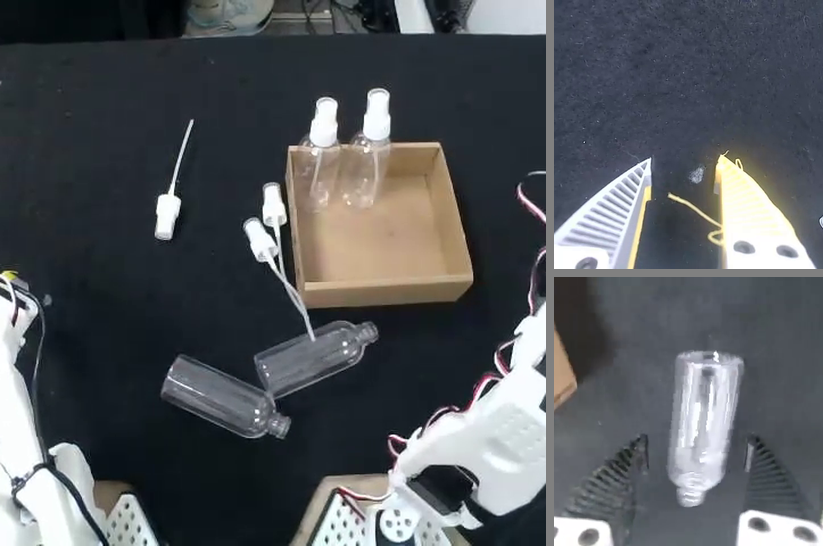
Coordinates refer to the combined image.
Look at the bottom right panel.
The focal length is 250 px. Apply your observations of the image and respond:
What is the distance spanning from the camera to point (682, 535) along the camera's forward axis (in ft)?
0.78

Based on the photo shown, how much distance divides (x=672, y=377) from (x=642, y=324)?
1.56 inches

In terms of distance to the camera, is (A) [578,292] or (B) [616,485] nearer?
(B) [616,485]

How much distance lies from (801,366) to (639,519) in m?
0.18

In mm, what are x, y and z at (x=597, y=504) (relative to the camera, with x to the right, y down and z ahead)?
(-31, 32, 86)

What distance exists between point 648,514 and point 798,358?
0.17 metres

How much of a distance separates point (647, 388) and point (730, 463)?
0.09 meters

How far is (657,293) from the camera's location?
156mm

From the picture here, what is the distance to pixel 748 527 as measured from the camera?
0.08 m

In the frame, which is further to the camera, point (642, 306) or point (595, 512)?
point (642, 306)

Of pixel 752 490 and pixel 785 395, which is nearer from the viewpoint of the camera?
pixel 752 490

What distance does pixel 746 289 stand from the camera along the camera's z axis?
15.7 cm

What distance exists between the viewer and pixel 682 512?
0.744 ft

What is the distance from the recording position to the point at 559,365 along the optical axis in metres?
0.16

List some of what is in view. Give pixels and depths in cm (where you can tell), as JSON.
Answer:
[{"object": "table", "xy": [788, 333], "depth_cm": 16.9}, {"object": "bare bottle", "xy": [705, 417]}]

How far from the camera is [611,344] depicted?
167 millimetres

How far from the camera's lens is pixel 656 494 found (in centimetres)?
21.8

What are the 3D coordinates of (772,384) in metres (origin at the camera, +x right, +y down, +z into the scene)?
(0.058, -0.019, 0.182)
